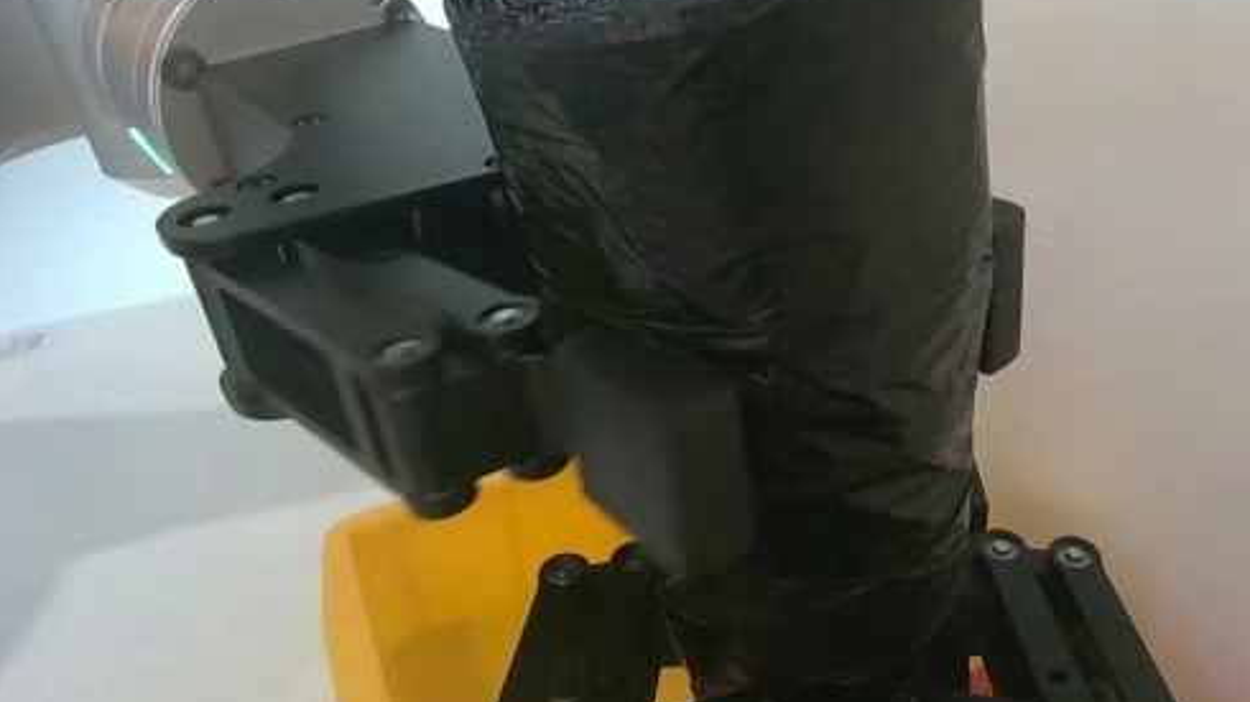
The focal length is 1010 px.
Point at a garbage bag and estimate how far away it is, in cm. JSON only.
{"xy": [725, 57], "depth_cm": 7.7}
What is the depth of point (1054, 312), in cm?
42.1
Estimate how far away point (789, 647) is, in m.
0.12
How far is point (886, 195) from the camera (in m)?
0.09
